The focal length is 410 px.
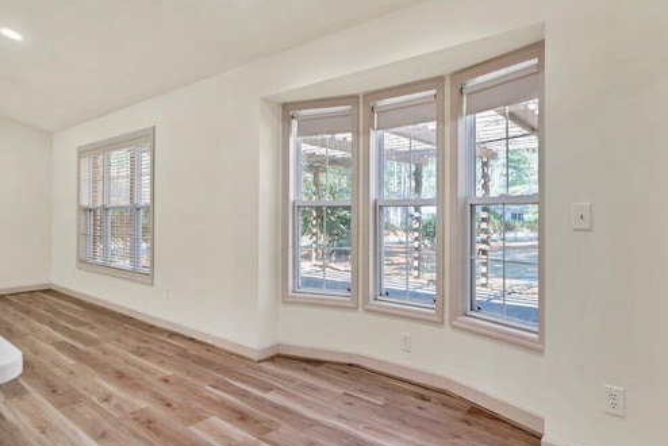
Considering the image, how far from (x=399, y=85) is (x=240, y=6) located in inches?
47.6

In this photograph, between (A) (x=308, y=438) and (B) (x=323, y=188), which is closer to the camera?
(A) (x=308, y=438)

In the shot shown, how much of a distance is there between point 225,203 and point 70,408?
1811mm

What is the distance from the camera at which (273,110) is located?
354 centimetres

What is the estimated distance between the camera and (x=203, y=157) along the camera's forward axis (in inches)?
158

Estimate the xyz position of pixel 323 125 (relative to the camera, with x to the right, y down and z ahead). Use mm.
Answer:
(-76, -836, 3472)

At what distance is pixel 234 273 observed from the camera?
371 centimetres

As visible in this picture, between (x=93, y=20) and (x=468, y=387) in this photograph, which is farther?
(x=93, y=20)

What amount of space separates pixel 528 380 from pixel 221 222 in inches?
109

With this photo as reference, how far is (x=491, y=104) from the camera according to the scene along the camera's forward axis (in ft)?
8.18

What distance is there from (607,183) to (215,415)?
2.50m

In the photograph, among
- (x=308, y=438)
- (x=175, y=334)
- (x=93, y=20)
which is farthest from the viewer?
(x=175, y=334)

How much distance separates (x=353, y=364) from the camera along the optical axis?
3302 millimetres

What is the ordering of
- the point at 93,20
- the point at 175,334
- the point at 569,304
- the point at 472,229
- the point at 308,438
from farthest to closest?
the point at 175,334 > the point at 93,20 > the point at 472,229 > the point at 308,438 > the point at 569,304

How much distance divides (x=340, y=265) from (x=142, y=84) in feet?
9.25

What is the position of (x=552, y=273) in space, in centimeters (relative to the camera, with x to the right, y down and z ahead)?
(108, 25, 196)

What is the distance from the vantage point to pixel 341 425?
7.91ft

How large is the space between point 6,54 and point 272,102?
2905 mm

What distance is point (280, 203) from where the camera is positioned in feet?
11.8

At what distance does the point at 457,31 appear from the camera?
2.25 m

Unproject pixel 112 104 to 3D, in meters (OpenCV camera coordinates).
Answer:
(-2.62, -1.42, 5.10)

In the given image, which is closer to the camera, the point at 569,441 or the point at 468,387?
the point at 569,441

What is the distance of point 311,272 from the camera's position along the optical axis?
3.62m
